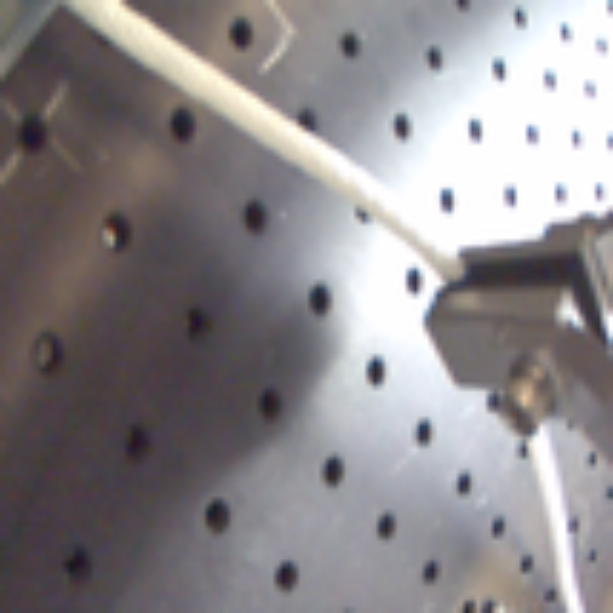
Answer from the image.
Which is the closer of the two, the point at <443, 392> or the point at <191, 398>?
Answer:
the point at <191, 398>
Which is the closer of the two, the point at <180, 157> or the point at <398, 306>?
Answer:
the point at <180, 157>
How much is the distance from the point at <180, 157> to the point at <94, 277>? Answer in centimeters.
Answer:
around 2.9 cm
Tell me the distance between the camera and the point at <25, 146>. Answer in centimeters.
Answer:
around 13.1 cm
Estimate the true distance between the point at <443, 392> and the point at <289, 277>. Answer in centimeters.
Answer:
around 6.2 cm
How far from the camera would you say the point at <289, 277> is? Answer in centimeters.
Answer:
around 15.0 cm
